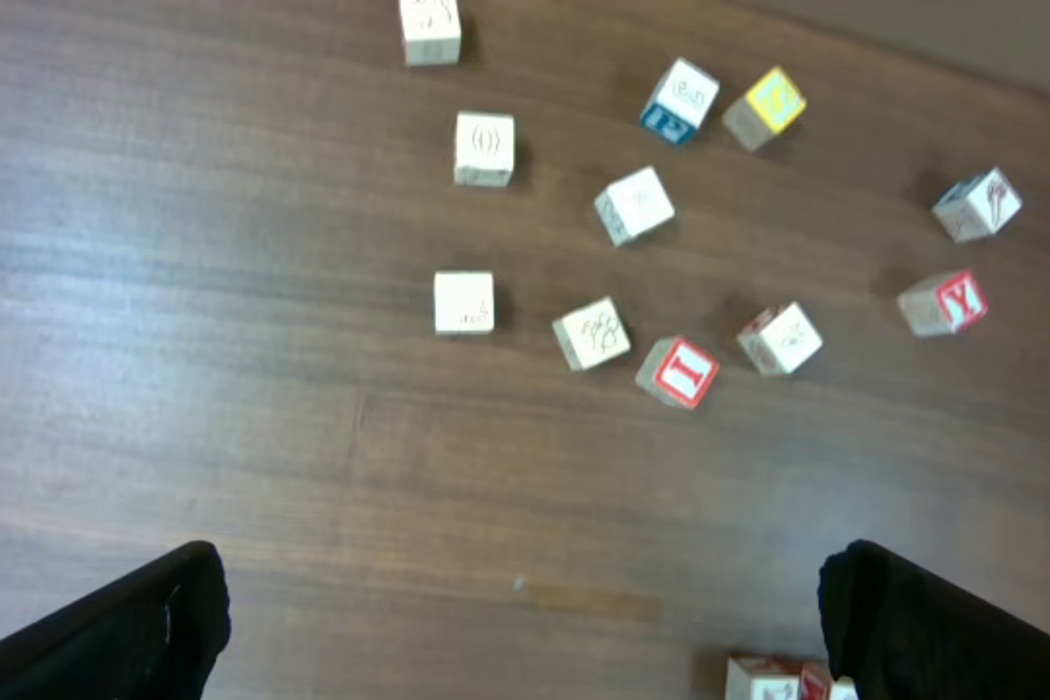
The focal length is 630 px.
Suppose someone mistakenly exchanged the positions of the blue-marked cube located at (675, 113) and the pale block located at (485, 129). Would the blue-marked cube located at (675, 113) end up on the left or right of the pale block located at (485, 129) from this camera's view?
Left
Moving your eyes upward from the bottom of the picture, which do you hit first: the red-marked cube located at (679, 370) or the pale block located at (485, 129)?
The red-marked cube
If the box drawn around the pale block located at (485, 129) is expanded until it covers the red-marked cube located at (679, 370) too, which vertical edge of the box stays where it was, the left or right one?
Left
